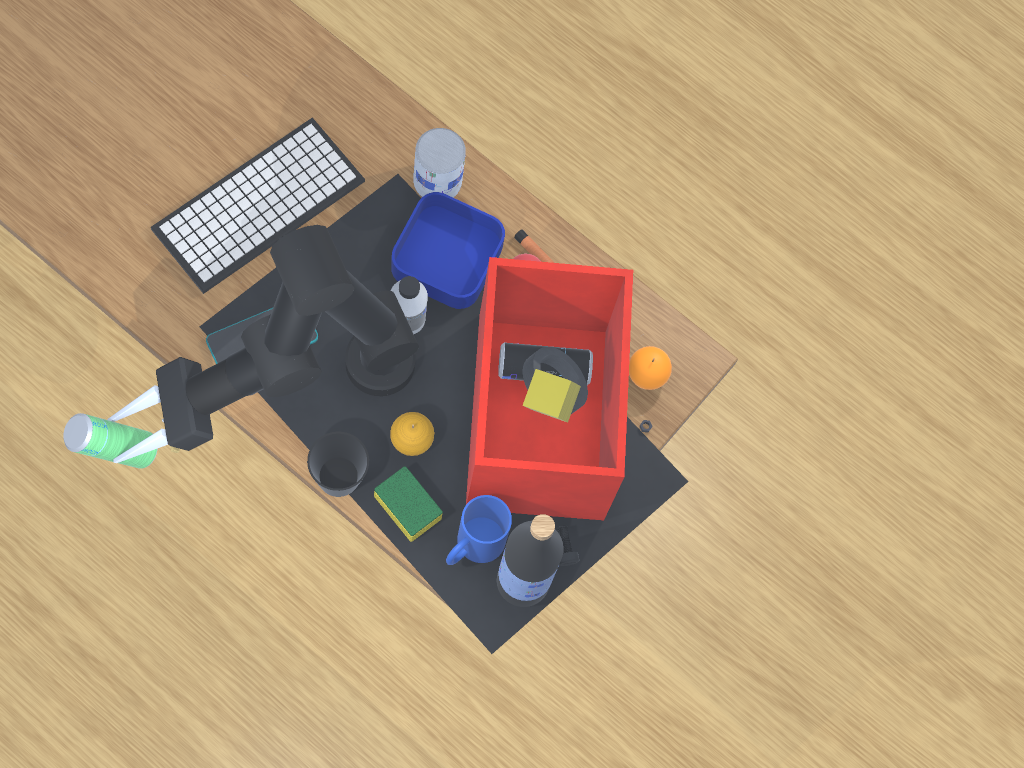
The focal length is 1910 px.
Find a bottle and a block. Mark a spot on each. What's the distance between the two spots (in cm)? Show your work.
Bottle: pixel (412, 301), depth ≈ 272.3 cm
Block: pixel (551, 395), depth ≈ 261.0 cm
Gap in the image plane ≈ 23.7 cm
Depth gap = 272.3 - 261.0 = 11.3 cm
Distance = √(gap in the image plane² + depth gap²) = √(23.7² + 11.3²) = 26.3 cm
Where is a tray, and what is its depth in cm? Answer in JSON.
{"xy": [448, 249], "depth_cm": 286.7}
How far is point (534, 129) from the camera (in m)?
3.96
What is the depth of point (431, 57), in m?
3.99
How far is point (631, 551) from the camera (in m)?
3.67
